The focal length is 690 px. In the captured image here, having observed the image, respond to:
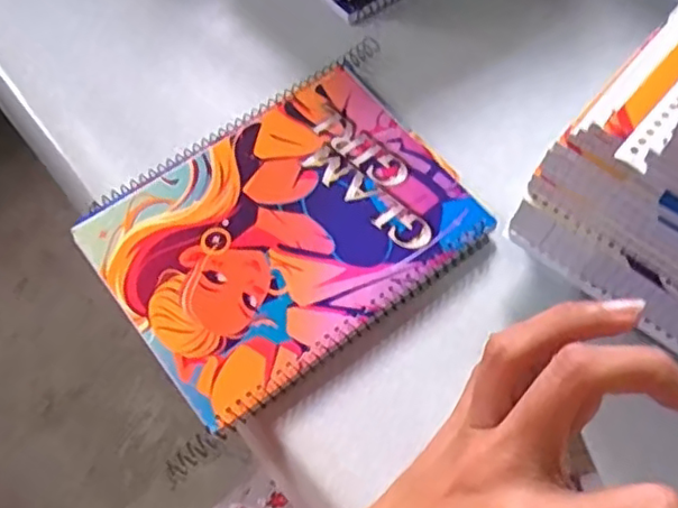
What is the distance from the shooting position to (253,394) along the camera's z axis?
0.36 m

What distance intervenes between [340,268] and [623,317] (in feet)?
0.63

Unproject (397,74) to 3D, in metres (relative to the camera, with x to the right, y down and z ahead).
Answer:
(0.039, -0.120, 0.460)

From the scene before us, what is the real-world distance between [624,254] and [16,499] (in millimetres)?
1094

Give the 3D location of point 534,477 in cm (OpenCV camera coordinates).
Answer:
(6.0, 6.8, 21.1)

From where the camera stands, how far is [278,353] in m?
0.37

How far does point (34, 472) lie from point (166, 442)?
0.22 meters

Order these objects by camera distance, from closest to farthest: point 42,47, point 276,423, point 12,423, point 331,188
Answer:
point 276,423
point 331,188
point 42,47
point 12,423

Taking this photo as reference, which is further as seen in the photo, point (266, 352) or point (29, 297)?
point (29, 297)

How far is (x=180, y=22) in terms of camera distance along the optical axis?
1.609 ft

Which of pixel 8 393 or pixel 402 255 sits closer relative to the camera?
pixel 402 255

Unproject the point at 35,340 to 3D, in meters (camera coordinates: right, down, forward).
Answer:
(-0.510, 0.145, 1.173)

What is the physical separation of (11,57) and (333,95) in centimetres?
22.3

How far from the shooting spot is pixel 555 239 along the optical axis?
0.36 m

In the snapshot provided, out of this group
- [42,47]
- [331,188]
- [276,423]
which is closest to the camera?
[276,423]

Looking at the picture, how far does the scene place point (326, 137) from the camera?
0.43 metres

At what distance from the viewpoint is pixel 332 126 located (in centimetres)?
43.0

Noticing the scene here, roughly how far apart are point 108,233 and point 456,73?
0.818 feet

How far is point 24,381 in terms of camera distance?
116.3 cm

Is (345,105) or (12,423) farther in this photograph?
(12,423)

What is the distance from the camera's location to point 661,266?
33.3 centimetres

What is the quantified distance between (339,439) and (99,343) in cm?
89.7

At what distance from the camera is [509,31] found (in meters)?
0.49
